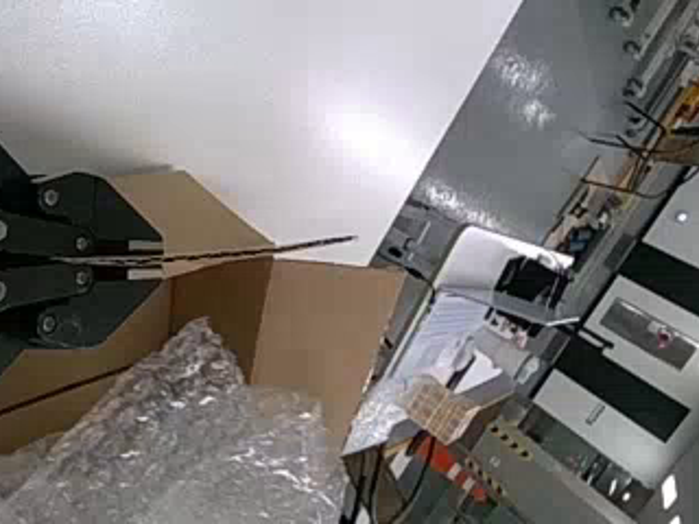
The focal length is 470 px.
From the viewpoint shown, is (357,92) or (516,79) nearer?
(357,92)

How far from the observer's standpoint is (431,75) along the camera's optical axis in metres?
0.46

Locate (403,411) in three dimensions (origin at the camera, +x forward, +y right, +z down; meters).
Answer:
(1.267, 0.144, 0.402)

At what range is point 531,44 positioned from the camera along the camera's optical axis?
2313mm

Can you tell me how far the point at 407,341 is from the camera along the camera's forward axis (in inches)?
41.36

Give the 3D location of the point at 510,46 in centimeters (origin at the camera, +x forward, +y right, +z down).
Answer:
(218.4, 74.9, -100.5)

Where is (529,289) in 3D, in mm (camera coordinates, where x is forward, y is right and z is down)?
(1428, 546, 83)

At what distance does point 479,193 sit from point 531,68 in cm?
71.5

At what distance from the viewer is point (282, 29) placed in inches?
12.93

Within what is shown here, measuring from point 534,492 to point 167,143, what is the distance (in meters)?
8.18

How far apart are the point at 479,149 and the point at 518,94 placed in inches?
14.18

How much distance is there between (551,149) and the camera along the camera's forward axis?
10.623ft

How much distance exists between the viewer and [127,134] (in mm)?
293

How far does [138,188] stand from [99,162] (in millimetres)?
32

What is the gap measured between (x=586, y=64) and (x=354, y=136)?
3.08 metres

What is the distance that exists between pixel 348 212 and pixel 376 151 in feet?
0.22

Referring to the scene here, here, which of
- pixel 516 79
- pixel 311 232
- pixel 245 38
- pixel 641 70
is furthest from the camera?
pixel 641 70

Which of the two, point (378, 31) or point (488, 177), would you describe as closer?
point (378, 31)

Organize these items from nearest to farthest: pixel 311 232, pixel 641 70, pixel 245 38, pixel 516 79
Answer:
pixel 245 38 → pixel 311 232 → pixel 516 79 → pixel 641 70

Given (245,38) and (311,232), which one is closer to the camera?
(245,38)

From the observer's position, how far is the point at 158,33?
0.905 ft

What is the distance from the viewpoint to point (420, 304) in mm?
1028

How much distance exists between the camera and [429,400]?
1.21 metres
